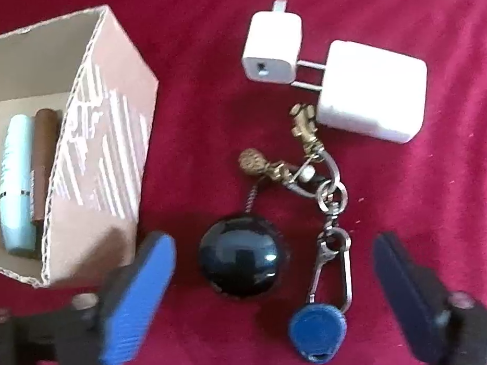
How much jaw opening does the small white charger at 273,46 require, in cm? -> The small white charger at 273,46: about 2.9 cm.
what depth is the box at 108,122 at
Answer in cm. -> 12.2 cm, roughly.
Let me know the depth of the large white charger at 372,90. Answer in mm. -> Roughly 146 mm from the viewpoint.
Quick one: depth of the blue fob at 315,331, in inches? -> Around 5.1 in.
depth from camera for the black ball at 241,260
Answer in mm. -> It's roughly 117 mm from the lens.
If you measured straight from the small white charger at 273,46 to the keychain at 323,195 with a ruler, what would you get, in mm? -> Roughly 78 mm in a straight line.
